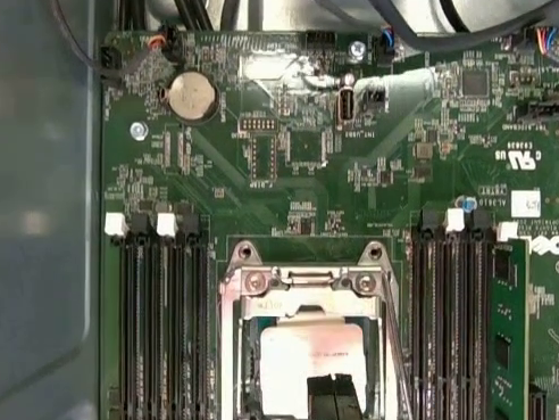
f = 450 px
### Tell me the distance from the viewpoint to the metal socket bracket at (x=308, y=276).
189 millimeters

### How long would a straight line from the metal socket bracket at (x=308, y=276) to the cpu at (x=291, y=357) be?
34 millimeters

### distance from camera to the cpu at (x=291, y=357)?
185 millimeters

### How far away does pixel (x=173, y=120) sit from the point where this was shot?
198 millimeters

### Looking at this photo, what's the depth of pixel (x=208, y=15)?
214 millimeters

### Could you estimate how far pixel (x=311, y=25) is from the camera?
210 millimeters

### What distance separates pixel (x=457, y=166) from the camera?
192 millimeters

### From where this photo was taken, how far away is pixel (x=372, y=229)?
193 millimeters

